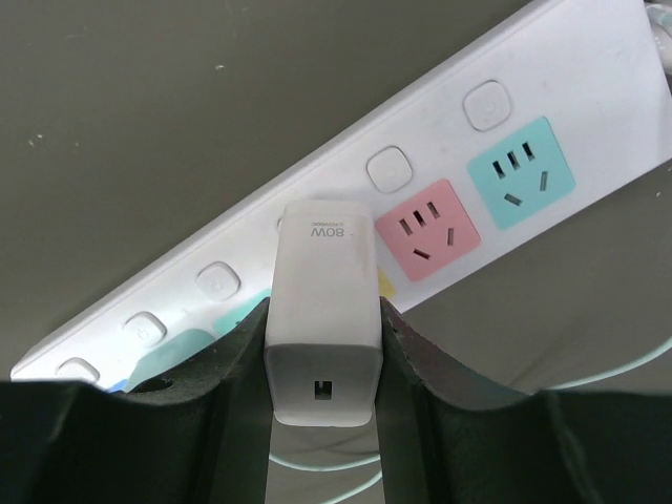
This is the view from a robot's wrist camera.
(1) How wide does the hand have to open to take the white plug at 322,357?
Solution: roughly 0.031m
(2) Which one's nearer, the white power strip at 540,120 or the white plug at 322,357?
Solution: the white plug
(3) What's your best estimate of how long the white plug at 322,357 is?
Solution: roughly 0.074m
